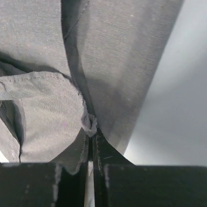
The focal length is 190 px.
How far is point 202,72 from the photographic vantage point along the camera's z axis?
111mm

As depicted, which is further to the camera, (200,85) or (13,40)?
(13,40)

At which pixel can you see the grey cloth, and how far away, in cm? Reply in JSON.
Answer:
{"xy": [120, 54], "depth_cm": 12.8}

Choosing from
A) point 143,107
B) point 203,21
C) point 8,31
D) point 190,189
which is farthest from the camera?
point 8,31

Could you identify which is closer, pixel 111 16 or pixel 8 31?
pixel 111 16

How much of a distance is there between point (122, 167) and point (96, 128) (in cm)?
10.6

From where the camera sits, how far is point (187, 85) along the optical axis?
119 mm

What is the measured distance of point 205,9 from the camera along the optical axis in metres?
0.098

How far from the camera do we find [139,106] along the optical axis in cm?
13.9

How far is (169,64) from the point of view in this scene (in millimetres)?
119

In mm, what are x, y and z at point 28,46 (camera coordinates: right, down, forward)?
(-69, -52, 169)

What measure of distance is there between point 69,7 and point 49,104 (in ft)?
0.291

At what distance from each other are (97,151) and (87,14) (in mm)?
94

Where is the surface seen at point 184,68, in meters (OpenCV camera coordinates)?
(0.048, -0.021, 0.116)

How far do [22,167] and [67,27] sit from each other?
0.436ft

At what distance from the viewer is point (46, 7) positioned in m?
0.143

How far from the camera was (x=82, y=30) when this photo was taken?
13.8 cm

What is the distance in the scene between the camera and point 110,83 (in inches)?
5.57
